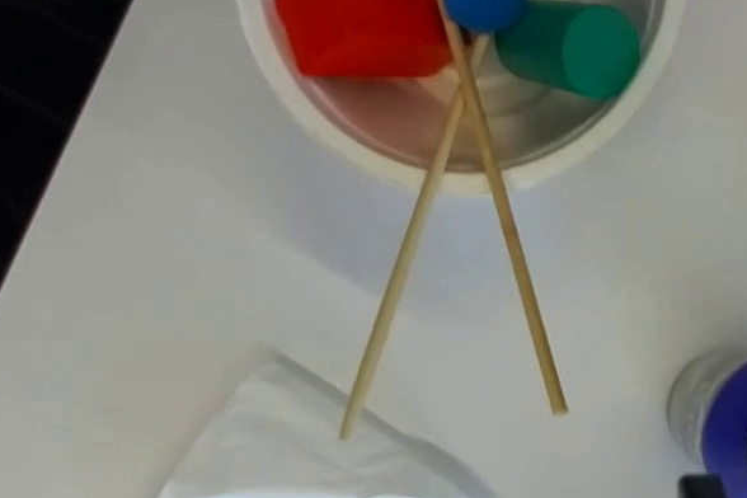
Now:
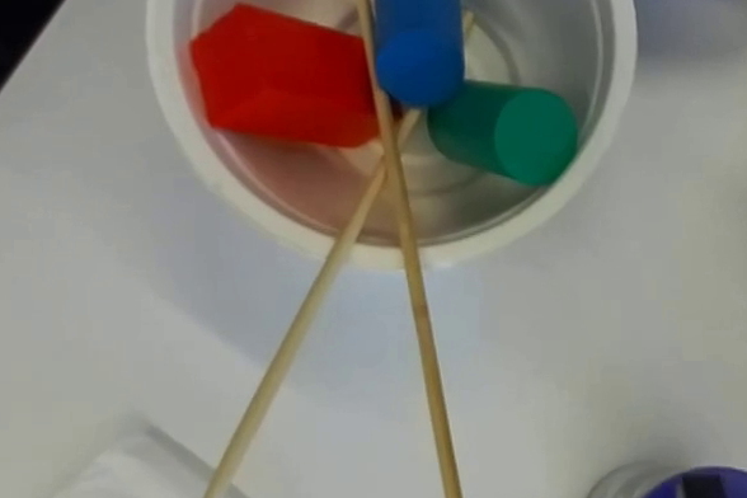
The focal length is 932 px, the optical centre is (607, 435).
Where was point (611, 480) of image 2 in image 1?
[695, 370]
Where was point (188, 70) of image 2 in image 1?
[276, 24]
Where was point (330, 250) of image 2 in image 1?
[423, 182]
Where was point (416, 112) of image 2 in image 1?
[484, 37]
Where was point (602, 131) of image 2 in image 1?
[663, 38]
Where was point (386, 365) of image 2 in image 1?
[480, 280]
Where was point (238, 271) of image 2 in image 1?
[338, 205]
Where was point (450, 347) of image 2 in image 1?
[536, 258]
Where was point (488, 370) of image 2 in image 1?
[573, 276]
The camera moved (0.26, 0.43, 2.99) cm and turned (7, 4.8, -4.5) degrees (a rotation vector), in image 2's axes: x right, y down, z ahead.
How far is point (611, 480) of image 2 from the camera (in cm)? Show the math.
In image 1: (695, 370)
Lens distortion: small
With the camera's turn undone = (695, 370) rotated by (-7, -4.8, 4.5) degrees = (617, 488)
Shift in y = 488 − 480 = 8 px, too small to triangulate
Depth ≈ 35.0 cm
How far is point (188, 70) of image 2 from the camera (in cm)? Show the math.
In image 1: (276, 24)
Lens distortion: small
With the camera's turn undone = (276, 24) rotated by (-7, -4.8, 4.5) degrees = (232, 116)
Shift in y = 116 − 70 = 46 px
Pixels from centre = 116 − 435 = -319 px
Depth = (focal length × move down − pixels from centre × move ahead) ÷ shift = (932 × 0.43 − (-319) × 2.99) ÷ 46 = (400.76 − (-953.81)) ÷ 46 = 1354.57 ÷ 46 = 29.4 cm
